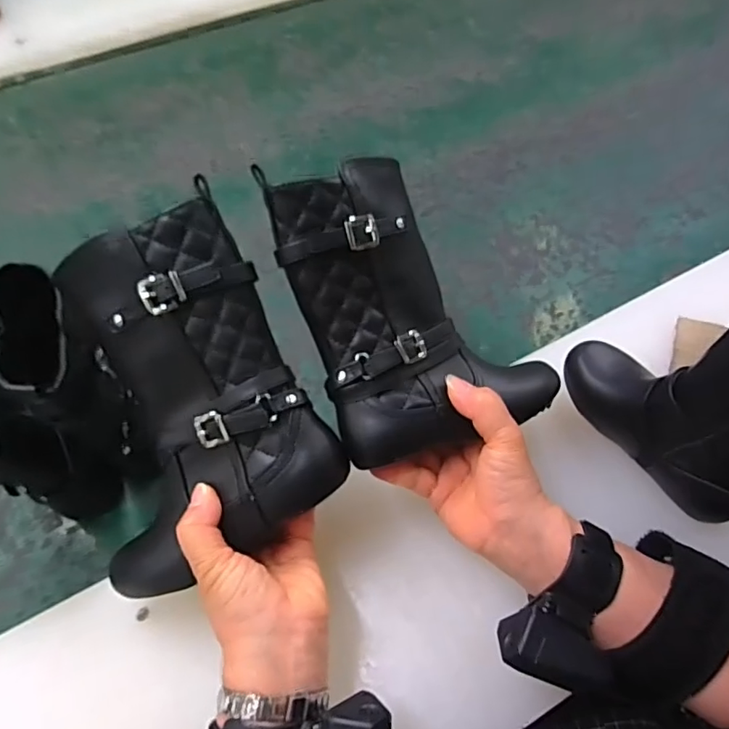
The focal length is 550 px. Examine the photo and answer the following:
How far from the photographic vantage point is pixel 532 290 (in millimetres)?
602

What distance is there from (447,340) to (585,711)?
0.299 metres

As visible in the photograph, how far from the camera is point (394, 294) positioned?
36.5 cm

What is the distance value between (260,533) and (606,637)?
0.727ft

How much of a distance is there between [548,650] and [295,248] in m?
0.288

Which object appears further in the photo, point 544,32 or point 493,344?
point 544,32

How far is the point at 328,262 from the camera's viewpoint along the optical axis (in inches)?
13.70

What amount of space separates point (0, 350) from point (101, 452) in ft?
0.380

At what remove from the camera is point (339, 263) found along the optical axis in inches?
13.81

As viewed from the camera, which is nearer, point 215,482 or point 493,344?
point 215,482

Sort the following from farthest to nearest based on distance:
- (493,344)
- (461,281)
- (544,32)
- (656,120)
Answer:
(544,32), (656,120), (461,281), (493,344)

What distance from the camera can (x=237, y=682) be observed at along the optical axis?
301 millimetres

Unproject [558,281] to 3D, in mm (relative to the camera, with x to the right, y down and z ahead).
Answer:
(225, -94, 606)

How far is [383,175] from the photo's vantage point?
36.1cm

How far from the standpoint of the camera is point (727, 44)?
2.707 feet

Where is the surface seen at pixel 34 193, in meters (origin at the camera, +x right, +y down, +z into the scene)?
(-0.419, -0.218, 0.800)

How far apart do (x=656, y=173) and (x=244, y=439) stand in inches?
25.42

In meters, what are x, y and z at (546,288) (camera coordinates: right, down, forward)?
(0.209, -0.085, 0.601)

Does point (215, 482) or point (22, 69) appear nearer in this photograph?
point (215, 482)

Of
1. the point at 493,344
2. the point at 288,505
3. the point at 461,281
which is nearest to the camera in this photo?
the point at 288,505

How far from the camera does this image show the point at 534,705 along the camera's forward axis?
0.329 metres

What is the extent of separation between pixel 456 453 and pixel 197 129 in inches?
26.38

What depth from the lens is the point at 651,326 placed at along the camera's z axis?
0.494 metres
